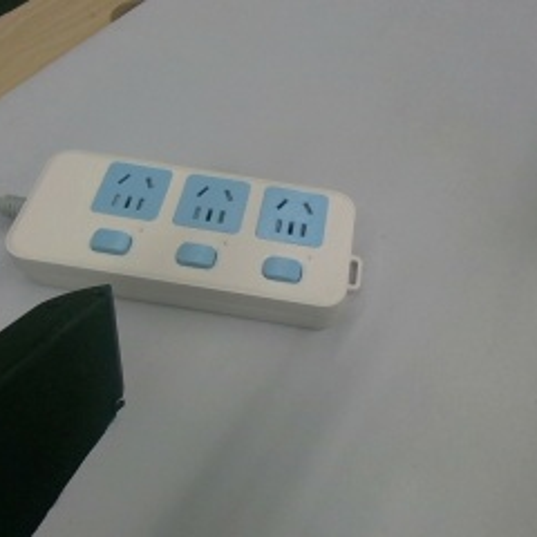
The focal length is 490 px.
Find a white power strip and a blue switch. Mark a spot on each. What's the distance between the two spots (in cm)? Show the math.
White power strip: at (211, 240), depth ≈ 24.1 cm
Blue switch: at (280, 267), depth ≈ 23.5 cm
Gap in the image plane ≈ 3.7 cm
Depth gap = 24.1 - 23.5 = 0.6 cm
Total distance = √(gap in the image plane² + depth gap²) = √(3.7² + 0.6²) = 3.7 cm
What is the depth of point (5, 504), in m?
0.060
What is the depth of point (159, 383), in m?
0.232
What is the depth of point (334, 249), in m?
0.245
